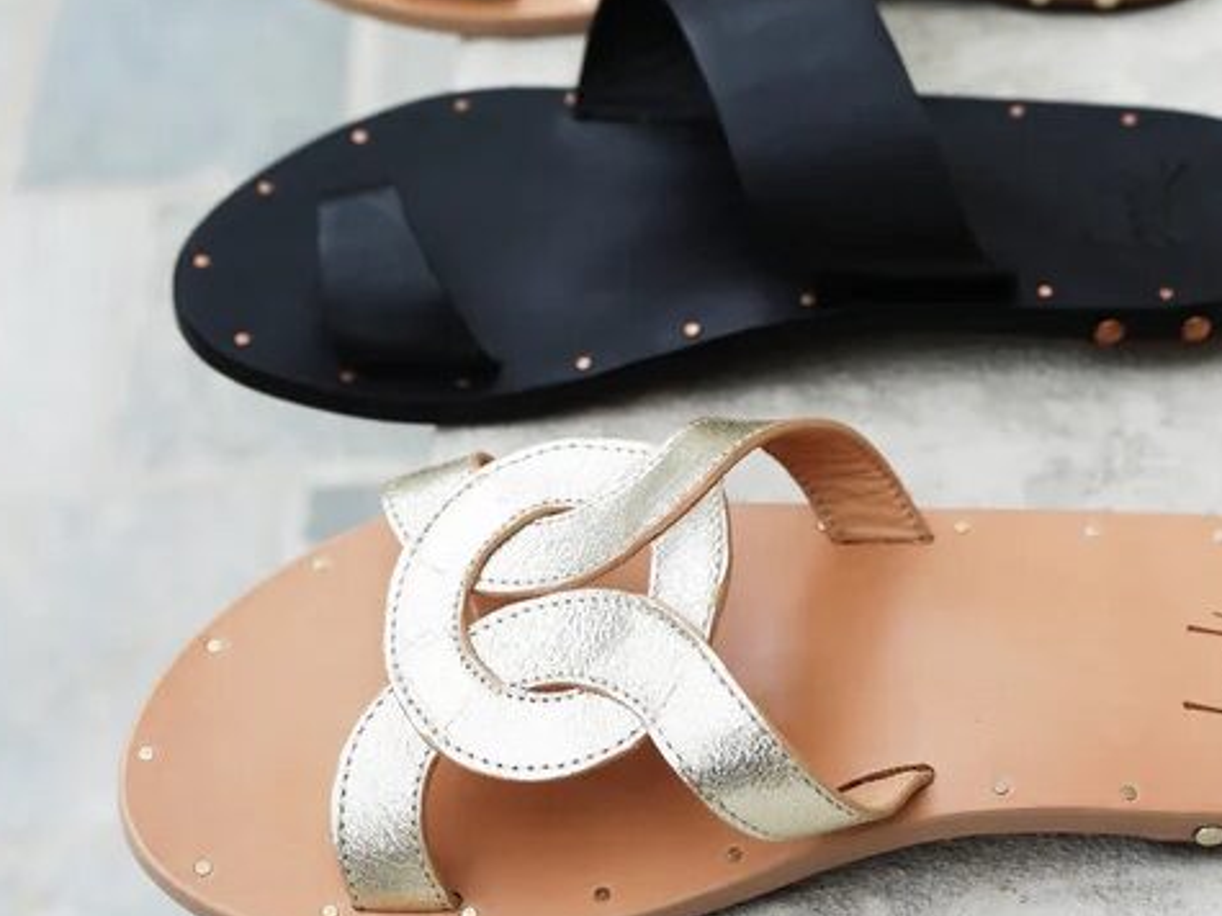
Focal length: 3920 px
the black leather strap at (x=788, y=104) distance to camera - 83.7 cm.
point-to-point distance the leather sandal at (x=749, y=698)–the silver leather strap at (x=587, y=641) - 3.7 cm.
the leather sandal at (x=749, y=698) or the black sandal at (x=724, y=207) in front - The leather sandal.
real distance the black sandal at (x=724, y=207) to the black leather strap at (x=788, y=104) - 4.1 cm.
camera-to-silver leather strap at (x=587, y=641) distance - 75.4 cm.
